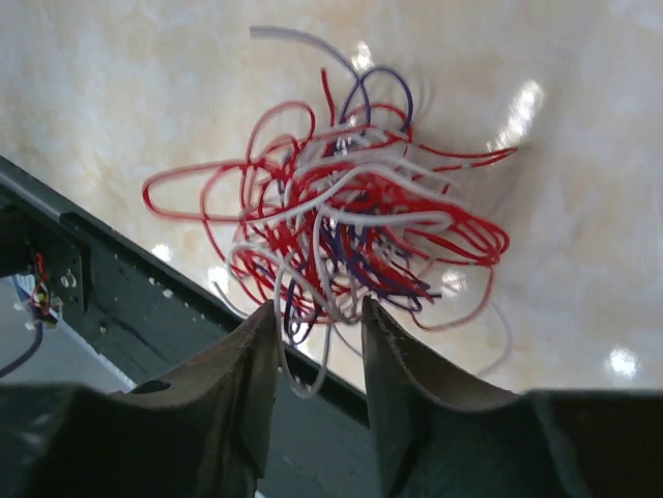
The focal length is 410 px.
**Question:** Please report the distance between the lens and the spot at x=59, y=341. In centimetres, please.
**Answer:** I'd say 42.3 centimetres.

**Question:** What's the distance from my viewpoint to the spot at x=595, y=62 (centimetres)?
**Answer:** The spot at x=595, y=62 sits about 13.2 centimetres away.

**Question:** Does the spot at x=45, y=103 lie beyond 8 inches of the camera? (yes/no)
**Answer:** Yes.

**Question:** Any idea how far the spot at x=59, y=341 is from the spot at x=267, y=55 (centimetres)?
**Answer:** 39.0 centimetres

